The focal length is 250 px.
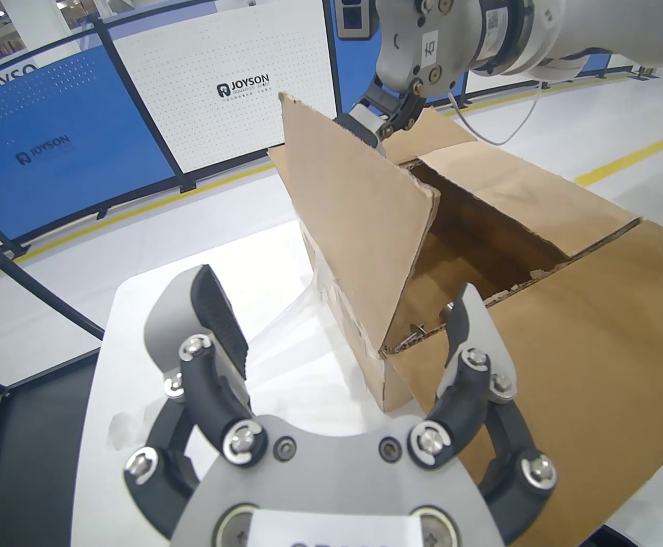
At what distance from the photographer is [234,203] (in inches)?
74.36

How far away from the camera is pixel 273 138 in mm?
2207

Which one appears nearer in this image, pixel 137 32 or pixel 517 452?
pixel 517 452

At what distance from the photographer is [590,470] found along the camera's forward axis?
0.101 metres

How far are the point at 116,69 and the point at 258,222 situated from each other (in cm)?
137.8

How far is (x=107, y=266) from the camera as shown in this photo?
1587 millimetres

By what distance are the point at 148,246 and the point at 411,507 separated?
6.783 feet

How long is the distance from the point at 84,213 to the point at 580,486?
296.2cm

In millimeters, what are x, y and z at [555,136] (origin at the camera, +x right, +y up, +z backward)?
(1925, 1185, -1956)

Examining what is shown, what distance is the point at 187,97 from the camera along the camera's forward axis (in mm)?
1787

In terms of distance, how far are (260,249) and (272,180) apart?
67.35 inches

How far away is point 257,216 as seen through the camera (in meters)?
1.721

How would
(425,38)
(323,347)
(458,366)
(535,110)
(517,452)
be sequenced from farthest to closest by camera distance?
(535,110), (323,347), (425,38), (458,366), (517,452)

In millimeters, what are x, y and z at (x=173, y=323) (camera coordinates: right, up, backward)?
(-51, -16, -79)

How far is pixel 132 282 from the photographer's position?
0.509m

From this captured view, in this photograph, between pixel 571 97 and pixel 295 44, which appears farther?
pixel 571 97

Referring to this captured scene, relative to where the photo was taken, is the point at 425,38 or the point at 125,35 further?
the point at 125,35

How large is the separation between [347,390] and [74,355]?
151.6 centimetres

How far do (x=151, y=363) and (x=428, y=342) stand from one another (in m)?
0.412

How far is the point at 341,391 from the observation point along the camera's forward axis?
1.017 feet

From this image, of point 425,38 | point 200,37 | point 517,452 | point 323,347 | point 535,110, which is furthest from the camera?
point 535,110

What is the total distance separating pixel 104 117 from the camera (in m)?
1.669

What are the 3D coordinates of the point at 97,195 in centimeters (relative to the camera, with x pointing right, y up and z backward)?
(-190.5, 63.4, -196.5)
